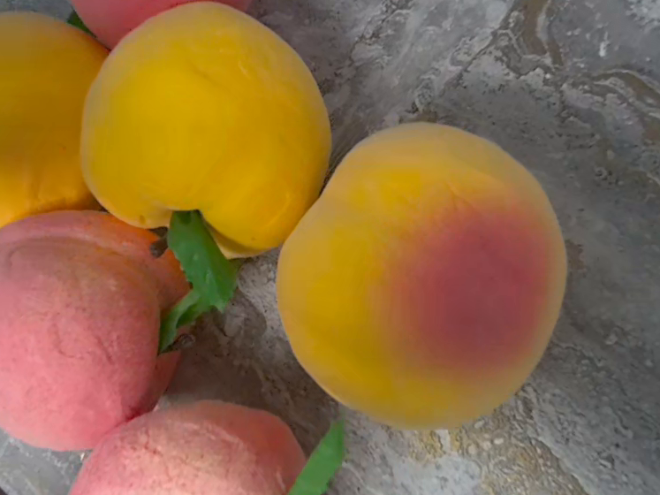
### Before I do anything, I need to know how wide the yellow peach near (x=420, y=267) is. In millimeters, please. No need to be exact. Number only.
67

